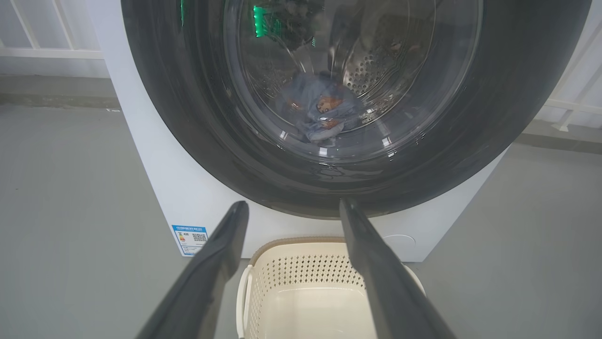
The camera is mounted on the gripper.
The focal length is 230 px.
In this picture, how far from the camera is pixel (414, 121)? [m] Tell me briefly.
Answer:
0.333 m, roughly.
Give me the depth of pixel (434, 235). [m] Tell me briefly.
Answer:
It's 0.476 m away.
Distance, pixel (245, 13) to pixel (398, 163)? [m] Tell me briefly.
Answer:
Roughly 0.276 m.
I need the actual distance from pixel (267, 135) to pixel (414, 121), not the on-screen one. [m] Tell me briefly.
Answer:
Best guess: 0.215 m.
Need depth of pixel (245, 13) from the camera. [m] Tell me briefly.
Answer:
Roughly 0.262 m from the viewpoint.
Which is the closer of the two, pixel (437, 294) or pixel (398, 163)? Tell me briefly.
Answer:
Pixel (398, 163) is nearer.
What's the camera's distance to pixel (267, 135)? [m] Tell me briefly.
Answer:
Close to 0.326 m.
